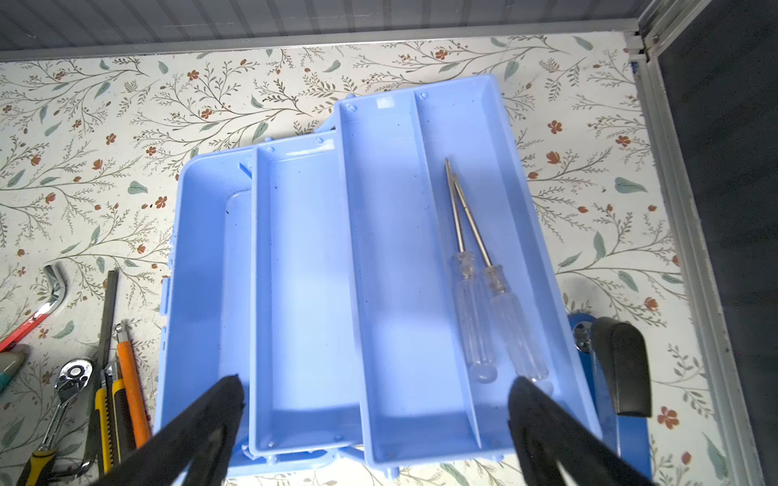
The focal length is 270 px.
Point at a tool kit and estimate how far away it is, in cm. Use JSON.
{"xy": [330, 294], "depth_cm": 22.8}
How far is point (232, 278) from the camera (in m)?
0.32
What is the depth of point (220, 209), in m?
0.33
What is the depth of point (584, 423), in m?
0.15
